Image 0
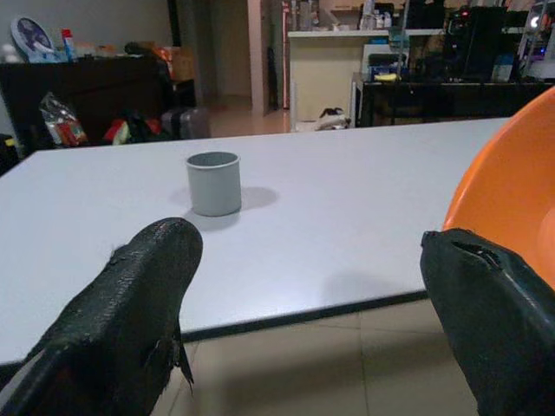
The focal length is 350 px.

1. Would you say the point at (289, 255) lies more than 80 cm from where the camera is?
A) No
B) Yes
A)
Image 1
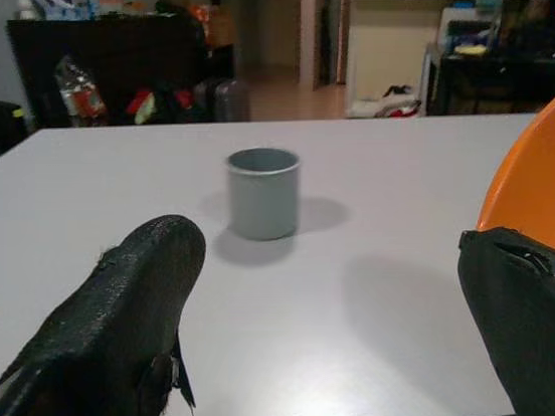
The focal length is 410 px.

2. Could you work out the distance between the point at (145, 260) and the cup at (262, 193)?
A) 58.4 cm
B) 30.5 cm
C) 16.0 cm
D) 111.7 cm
B)
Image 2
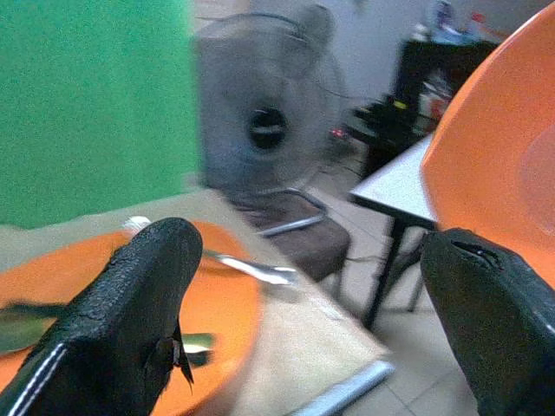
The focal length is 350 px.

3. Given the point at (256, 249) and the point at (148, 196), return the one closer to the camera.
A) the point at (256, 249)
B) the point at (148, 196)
A)
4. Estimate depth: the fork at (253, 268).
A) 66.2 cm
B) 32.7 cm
B)
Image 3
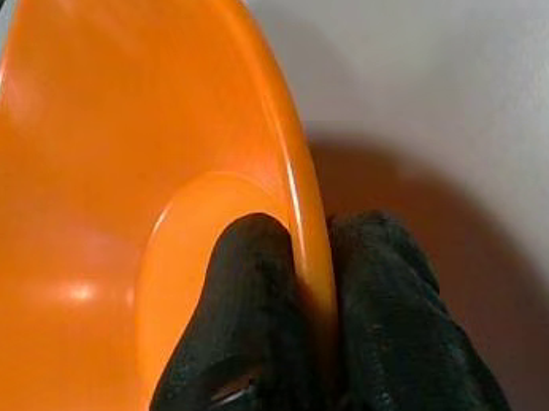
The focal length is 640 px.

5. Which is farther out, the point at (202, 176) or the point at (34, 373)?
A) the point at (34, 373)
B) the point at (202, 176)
A)
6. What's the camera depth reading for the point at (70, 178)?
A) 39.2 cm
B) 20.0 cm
B)
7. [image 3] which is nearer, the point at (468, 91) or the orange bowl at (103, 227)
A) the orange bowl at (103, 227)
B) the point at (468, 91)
B)
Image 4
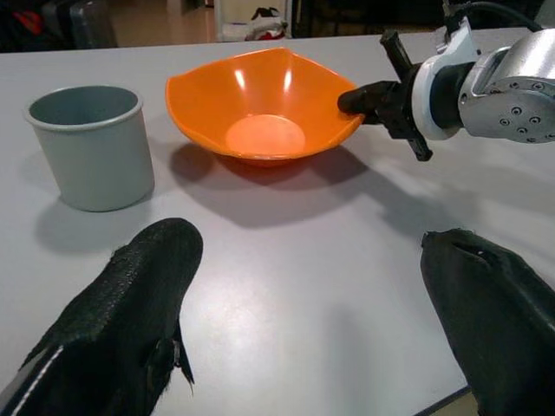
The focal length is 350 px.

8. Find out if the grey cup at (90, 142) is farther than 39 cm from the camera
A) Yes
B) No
B)
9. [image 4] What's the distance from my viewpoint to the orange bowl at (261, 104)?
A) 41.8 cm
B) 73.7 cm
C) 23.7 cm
A)
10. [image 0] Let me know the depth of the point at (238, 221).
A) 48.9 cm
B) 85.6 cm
A)
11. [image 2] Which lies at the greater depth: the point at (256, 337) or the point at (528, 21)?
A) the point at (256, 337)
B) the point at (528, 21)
A)
